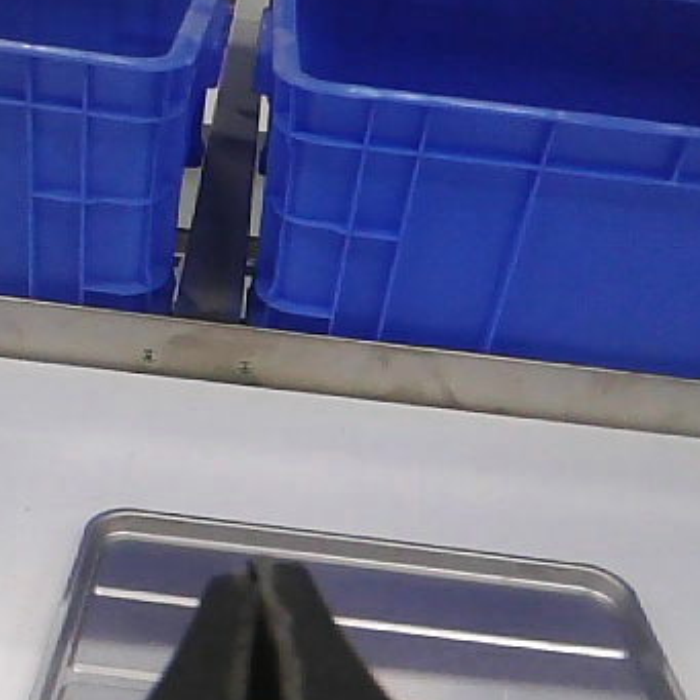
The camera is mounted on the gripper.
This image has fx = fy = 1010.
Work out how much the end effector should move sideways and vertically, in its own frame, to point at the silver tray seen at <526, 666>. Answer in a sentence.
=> To line the gripper up with the silver tray seen at <526, 666> in its own frame, it should move 10.7 centimeters right and 17.6 centimeters down.
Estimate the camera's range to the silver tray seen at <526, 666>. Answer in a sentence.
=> The distance between the lens and the silver tray seen at <526, 666> is 39.6 centimeters.
